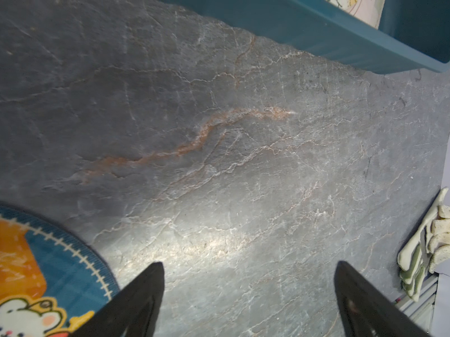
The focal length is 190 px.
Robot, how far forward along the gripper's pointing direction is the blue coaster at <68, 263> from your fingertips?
1.3 cm.
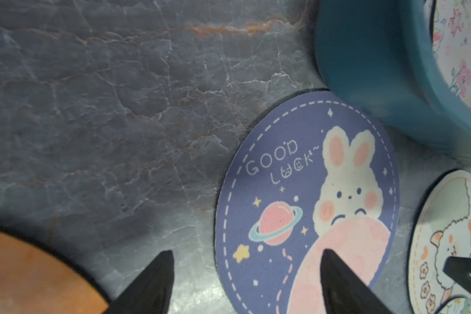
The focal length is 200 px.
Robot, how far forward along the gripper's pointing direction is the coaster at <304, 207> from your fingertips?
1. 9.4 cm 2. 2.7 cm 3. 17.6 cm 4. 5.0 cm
4
